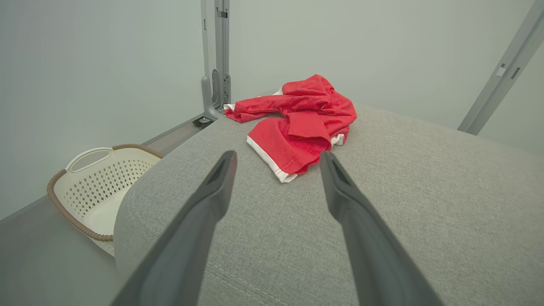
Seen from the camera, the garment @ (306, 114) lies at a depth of 31 cm.
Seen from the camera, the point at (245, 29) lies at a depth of 77 cm.
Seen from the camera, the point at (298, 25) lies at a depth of 71 cm.
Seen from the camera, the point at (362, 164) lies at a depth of 28 cm.
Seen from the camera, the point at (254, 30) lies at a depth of 76 cm.
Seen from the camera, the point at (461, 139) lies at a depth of 37 cm.
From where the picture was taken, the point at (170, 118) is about 73 cm away.
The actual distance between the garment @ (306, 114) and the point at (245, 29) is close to 63 cm.
